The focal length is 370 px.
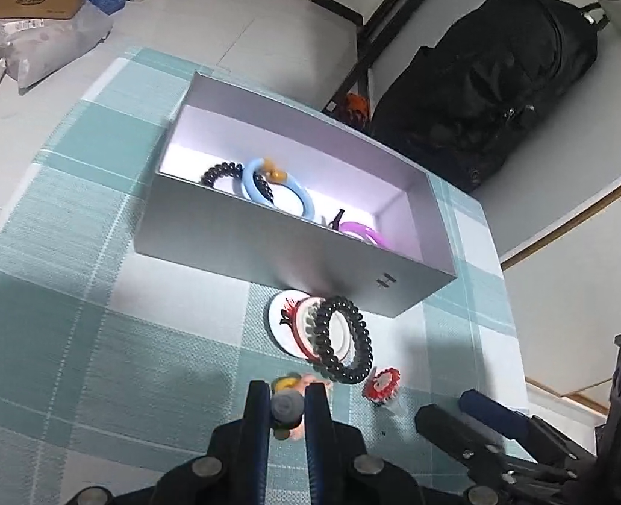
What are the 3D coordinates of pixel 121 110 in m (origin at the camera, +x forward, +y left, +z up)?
(0.234, 0.134, 0.109)

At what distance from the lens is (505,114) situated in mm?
455

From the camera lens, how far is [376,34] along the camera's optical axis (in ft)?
5.888

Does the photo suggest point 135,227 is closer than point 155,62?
Yes

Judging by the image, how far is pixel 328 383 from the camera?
0.204 meters

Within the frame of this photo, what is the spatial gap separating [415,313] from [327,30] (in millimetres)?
1982

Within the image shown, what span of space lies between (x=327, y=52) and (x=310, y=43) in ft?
0.295

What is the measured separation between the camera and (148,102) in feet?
0.825

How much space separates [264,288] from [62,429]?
136 mm

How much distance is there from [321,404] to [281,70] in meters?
1.364

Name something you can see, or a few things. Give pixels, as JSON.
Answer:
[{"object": "pale blue ring bangle", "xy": [278, 188]}, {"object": "black coiled band", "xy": [218, 171]}, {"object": "purple ring", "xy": [363, 230]}]

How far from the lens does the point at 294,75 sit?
127.9 cm

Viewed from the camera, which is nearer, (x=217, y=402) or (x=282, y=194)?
(x=217, y=402)

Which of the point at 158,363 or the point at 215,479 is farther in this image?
the point at 158,363

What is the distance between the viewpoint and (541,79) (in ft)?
1.298

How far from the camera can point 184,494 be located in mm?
60

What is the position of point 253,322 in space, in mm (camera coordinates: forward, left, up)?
(202, 31, -38)

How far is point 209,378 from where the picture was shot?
171 millimetres
